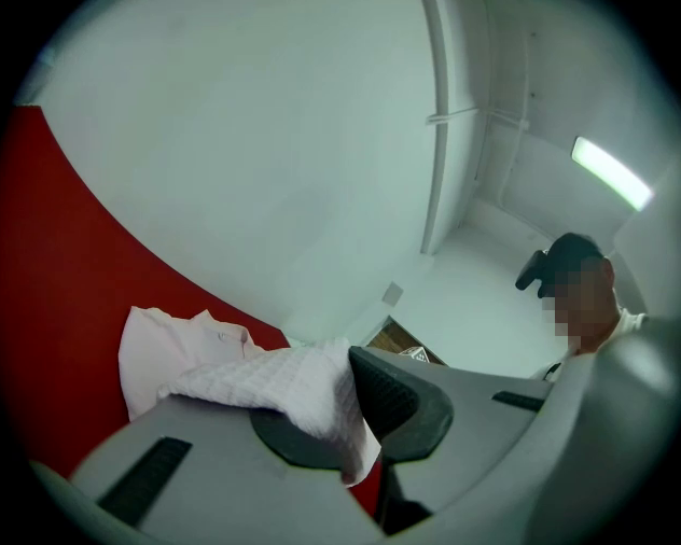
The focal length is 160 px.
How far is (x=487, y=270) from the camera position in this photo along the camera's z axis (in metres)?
1.488

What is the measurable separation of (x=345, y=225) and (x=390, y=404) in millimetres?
693

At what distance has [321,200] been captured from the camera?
1.816 ft

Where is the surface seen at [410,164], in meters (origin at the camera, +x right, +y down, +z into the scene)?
(0.369, -0.579, 0.732)

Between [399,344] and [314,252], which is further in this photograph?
[399,344]

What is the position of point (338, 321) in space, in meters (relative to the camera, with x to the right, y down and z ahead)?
(-0.013, 0.384, 1.244)

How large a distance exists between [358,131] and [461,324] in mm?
1702

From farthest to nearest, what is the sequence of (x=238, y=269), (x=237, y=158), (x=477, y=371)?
(x=477, y=371) → (x=238, y=269) → (x=237, y=158)

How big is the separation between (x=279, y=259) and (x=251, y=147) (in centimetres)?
37.2

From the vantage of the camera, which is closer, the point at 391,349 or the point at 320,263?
the point at 320,263

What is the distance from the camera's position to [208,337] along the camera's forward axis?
0.317 m

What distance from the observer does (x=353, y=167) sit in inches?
21.56

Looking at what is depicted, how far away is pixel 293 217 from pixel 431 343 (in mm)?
1510

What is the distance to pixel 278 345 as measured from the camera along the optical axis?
65.6cm

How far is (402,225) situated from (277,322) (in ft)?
3.186

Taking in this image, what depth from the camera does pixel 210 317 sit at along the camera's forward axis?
1.207 feet

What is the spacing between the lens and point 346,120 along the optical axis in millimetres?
413

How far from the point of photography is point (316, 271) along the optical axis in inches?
29.61

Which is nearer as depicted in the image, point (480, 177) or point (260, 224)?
point (260, 224)

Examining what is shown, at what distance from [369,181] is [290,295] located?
2.023ft

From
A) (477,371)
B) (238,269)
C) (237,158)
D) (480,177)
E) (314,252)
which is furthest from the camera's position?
(480,177)

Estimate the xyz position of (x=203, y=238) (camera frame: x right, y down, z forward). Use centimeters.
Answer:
(-37.6, -9.1, 36.7)

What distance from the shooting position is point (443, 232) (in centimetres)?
157.7
